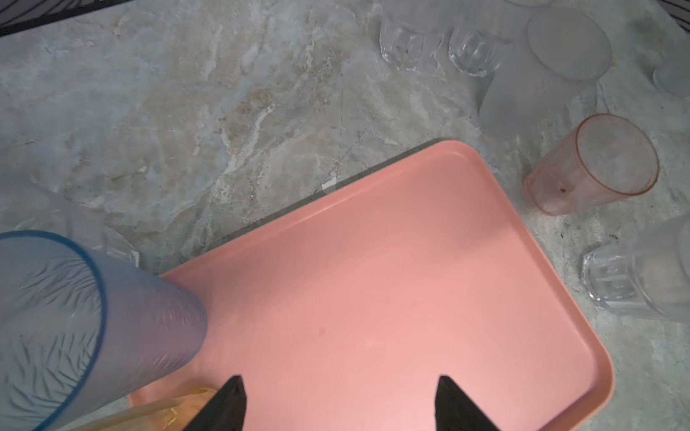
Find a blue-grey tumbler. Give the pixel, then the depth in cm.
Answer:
(30, 339), 15.0 cm

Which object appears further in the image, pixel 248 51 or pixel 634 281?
pixel 248 51

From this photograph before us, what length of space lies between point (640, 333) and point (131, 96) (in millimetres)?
571

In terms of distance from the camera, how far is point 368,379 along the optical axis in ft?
0.800

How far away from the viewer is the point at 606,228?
310 millimetres

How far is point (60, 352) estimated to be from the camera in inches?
6.55

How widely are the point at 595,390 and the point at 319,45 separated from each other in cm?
44.1

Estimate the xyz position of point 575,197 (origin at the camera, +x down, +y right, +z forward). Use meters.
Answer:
(-0.015, 0.209, 0.260)

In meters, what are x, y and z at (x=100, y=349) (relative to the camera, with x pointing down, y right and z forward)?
(0.051, -0.098, 0.110)

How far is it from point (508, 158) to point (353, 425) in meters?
0.303

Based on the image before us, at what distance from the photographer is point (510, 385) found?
0.253m

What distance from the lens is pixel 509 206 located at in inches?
11.68

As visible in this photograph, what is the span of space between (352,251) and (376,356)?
9.1 cm

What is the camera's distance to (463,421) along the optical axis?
0.073 m

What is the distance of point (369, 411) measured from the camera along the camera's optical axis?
237 millimetres

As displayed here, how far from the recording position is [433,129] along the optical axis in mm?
328

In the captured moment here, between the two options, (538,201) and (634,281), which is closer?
(634,281)

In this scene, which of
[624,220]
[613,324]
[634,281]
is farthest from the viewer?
[624,220]
